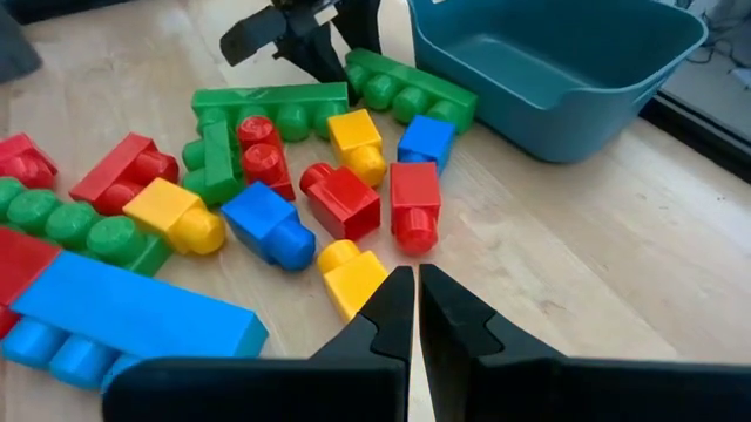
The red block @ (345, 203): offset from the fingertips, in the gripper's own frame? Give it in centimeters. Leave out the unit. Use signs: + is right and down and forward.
[-3.1, 2.2, 13.0]
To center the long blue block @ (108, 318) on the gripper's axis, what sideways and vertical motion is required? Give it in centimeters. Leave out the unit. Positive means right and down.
[-15.0, 6.3]
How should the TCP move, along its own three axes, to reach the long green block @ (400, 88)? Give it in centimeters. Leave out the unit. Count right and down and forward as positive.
[0.8, -4.2, 23.9]
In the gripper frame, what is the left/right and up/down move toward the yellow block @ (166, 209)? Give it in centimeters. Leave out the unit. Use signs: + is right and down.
[-14.5, 2.5]
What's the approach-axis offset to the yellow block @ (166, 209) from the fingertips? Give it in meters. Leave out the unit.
0.128
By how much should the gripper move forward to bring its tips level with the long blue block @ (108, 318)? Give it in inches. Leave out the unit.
2.6
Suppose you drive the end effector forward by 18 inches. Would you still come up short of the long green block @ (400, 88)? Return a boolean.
False
